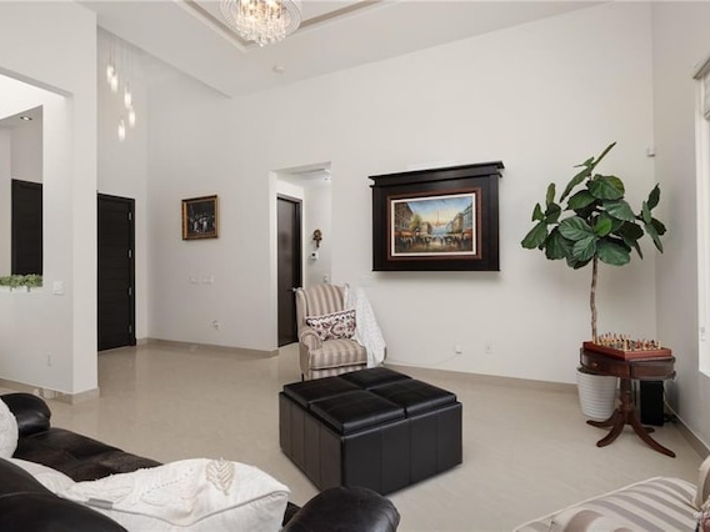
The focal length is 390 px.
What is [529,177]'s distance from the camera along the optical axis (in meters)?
3.98

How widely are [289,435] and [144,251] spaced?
17.7ft

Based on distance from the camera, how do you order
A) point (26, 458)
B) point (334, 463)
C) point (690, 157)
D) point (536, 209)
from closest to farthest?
point (26, 458) → point (334, 463) → point (690, 157) → point (536, 209)

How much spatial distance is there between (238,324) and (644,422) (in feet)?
16.1

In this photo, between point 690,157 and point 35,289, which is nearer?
point 690,157

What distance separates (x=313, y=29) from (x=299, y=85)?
48.4 inches

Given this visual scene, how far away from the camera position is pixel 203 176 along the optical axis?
615cm

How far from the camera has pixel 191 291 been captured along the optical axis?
627 cm

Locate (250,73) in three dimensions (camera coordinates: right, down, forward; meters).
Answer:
(-1.36, -2.52, 5.12)

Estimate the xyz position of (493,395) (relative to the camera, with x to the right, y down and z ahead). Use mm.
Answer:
(1361, 1272, 3791)

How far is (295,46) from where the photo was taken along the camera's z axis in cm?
451

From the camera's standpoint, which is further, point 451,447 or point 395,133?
point 395,133

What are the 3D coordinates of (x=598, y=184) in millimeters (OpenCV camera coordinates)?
(1930, -649, 3035)

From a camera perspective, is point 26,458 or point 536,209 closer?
point 26,458

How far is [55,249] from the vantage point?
12.8 feet

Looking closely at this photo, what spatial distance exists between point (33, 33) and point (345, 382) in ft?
13.3

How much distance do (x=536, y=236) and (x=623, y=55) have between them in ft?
6.55

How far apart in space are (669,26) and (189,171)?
6.09m

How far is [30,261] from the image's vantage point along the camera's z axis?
5.14 metres

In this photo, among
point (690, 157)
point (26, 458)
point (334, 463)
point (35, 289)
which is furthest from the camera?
point (35, 289)

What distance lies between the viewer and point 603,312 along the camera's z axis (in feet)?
12.1

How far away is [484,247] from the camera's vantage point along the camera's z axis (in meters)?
4.08

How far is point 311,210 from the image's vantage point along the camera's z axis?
7.20 meters
